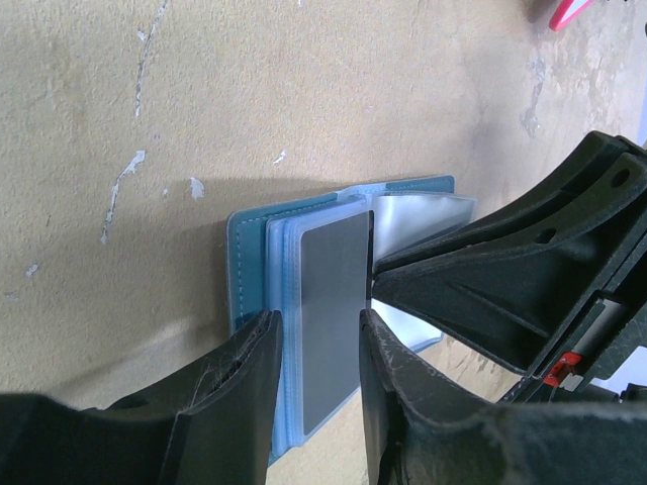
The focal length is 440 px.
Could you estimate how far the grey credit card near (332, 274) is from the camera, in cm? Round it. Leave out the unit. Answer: 18
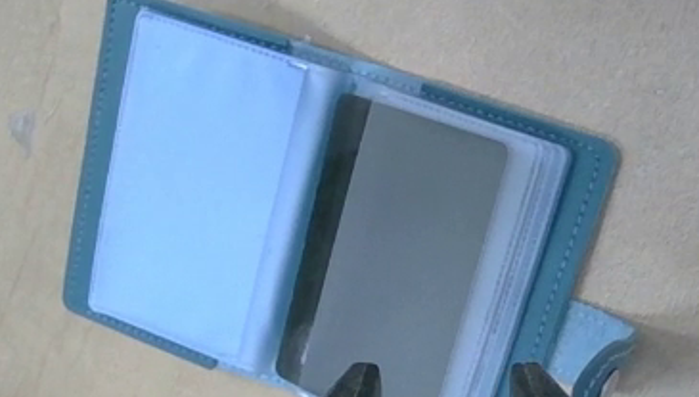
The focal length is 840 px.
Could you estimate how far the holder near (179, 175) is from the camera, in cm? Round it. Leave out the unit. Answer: 25
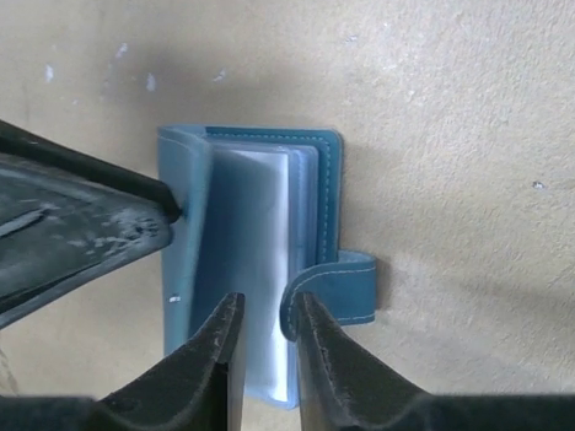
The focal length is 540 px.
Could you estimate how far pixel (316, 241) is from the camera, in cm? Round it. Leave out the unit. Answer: 18
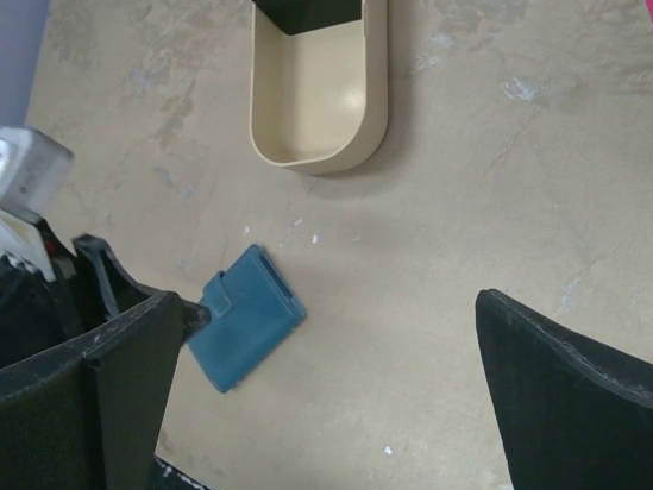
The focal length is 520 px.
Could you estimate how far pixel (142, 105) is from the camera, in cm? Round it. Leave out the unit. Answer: 54
